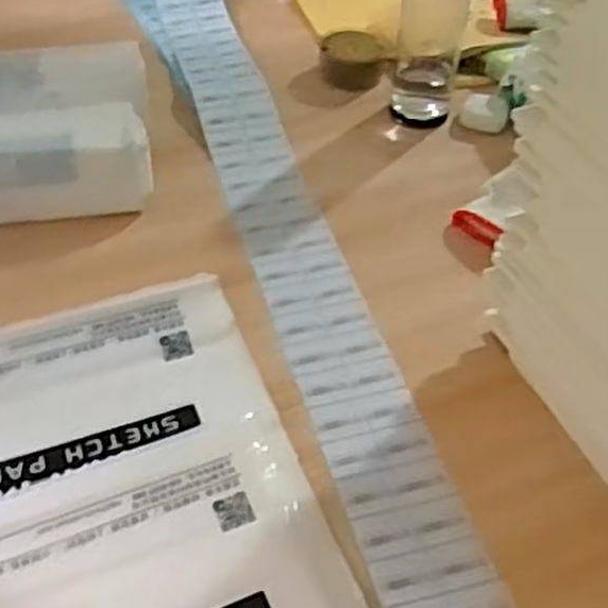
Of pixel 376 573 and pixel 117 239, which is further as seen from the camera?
pixel 117 239

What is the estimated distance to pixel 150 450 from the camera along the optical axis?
1.938ft

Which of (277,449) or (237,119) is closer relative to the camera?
(277,449)

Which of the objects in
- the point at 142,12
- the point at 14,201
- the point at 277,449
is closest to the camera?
the point at 277,449

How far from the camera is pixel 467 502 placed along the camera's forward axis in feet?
1.974

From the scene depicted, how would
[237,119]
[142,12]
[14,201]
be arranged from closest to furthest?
[14,201]
[237,119]
[142,12]

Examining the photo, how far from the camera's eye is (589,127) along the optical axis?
1.693 feet

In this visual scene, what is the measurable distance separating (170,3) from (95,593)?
2.397 feet

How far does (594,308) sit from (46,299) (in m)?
0.447

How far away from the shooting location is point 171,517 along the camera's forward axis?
548 millimetres

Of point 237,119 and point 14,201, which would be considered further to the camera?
point 237,119

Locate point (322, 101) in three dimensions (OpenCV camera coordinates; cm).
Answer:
(2.0, -21.9, 90.4)

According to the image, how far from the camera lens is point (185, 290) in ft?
2.253

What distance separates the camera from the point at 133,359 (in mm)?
645

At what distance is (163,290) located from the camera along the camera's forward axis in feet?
2.239

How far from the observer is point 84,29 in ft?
3.048

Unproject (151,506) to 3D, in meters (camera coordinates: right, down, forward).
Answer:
(-0.100, 0.132, 0.553)

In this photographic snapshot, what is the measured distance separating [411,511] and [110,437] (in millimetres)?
218

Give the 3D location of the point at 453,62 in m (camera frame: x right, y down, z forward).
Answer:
(0.150, -0.242, 0.837)

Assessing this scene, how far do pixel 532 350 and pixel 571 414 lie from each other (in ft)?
0.173

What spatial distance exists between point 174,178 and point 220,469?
0.333m

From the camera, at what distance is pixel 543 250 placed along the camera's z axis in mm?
581

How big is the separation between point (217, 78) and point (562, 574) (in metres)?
0.599
